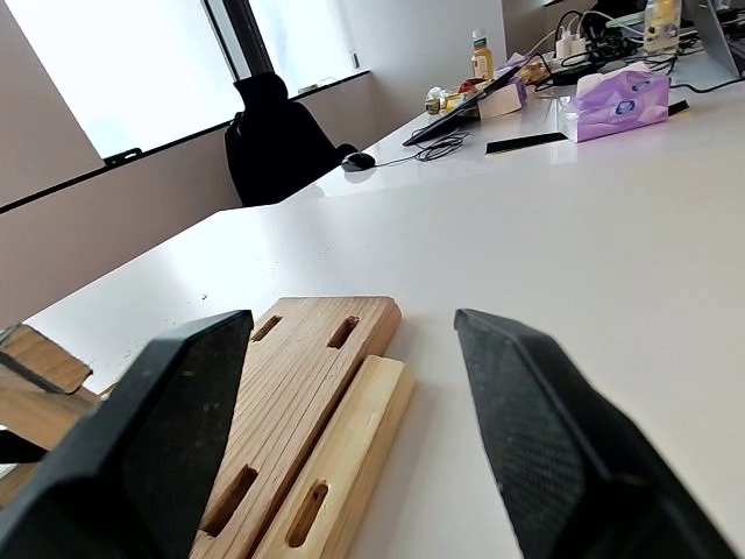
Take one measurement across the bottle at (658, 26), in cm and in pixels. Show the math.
True size: about 7.8 cm
Endpoints: (646, 26), (679, 28)
Size in pixels = sqrt((679 - 646)^2 + (28 - 26)^2) = 33 px
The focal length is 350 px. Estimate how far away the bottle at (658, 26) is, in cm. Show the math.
Depth = focal length * true size / size in pixels = 350 * 7.8 / 33 = 82.7 cm
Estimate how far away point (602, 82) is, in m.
0.519
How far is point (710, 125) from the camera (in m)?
0.437
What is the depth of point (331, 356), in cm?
25.9
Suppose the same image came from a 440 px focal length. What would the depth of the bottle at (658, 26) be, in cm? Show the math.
Depth = focal length * true size / size in pixels = 440 * 7.8 / 33 = 104.0 cm
